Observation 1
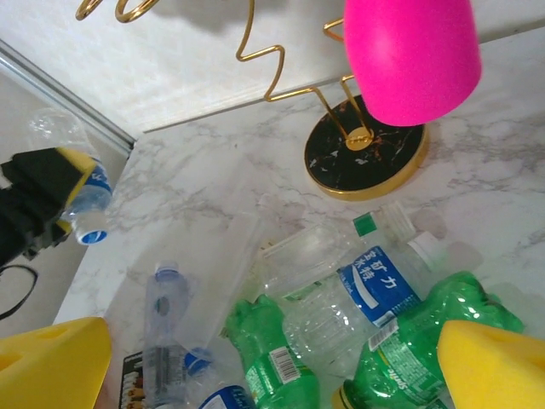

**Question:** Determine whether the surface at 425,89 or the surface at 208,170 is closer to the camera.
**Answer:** The surface at 425,89

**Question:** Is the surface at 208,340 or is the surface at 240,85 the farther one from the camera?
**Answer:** The surface at 240,85

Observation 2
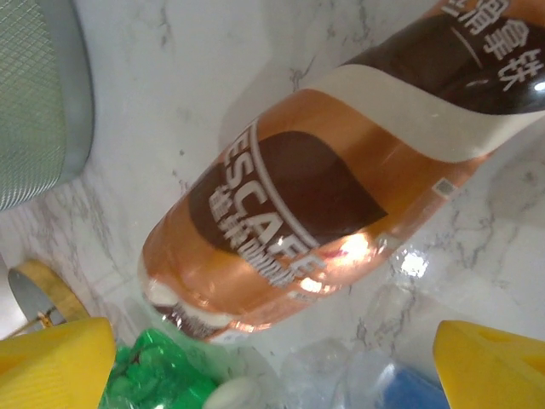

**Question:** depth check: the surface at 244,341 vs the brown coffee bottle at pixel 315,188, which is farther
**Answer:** The surface at 244,341

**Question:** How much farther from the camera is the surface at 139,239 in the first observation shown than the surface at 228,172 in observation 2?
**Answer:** 51.2 cm

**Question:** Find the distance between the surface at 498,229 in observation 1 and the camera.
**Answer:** 30.7 cm

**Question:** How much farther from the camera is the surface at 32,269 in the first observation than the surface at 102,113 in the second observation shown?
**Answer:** 46.5 cm

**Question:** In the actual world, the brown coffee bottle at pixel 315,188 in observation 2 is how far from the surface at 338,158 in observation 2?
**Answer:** 0.8 cm

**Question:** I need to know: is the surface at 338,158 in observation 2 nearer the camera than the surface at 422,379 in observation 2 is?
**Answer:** Yes

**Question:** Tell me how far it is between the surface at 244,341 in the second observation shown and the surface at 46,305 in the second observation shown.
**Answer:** 27.1 cm

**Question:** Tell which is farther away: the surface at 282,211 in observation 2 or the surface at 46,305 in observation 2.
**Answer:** The surface at 46,305 in observation 2

